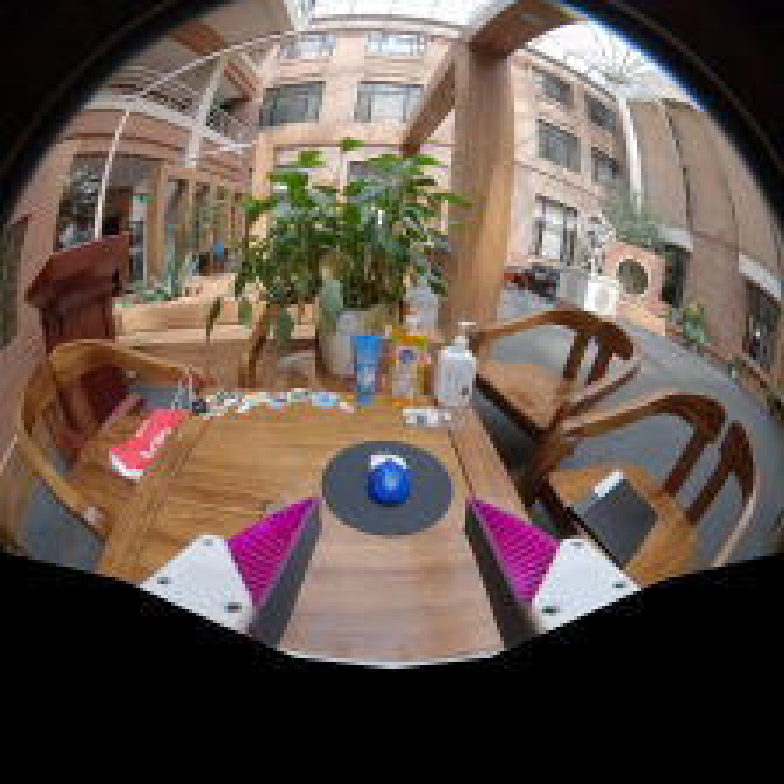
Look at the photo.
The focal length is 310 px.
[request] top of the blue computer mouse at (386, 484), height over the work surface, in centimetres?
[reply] 4.5
